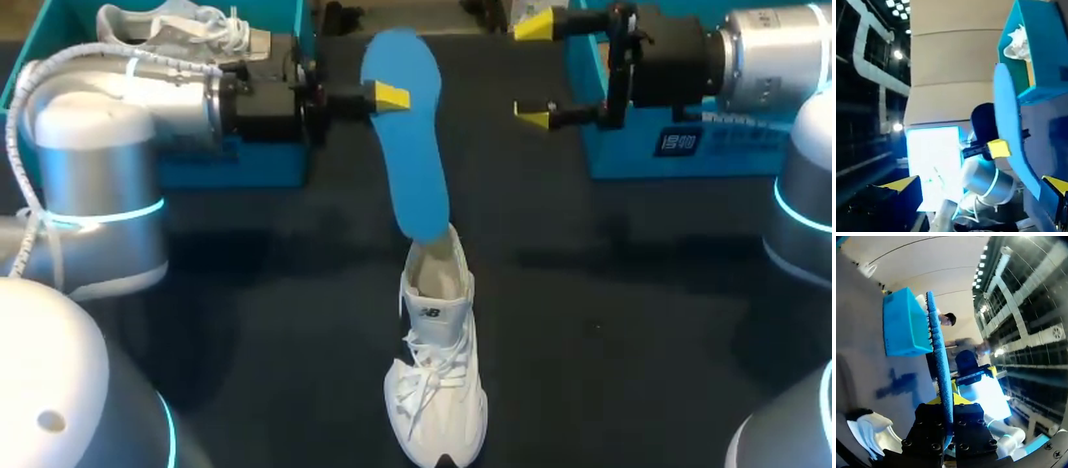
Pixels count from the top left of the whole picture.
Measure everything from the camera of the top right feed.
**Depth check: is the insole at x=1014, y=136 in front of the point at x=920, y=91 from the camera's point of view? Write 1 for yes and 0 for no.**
1

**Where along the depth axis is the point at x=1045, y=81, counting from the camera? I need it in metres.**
0.36 m.

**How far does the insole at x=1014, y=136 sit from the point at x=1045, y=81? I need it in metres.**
0.25 m.

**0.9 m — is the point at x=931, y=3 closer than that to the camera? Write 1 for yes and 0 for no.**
0

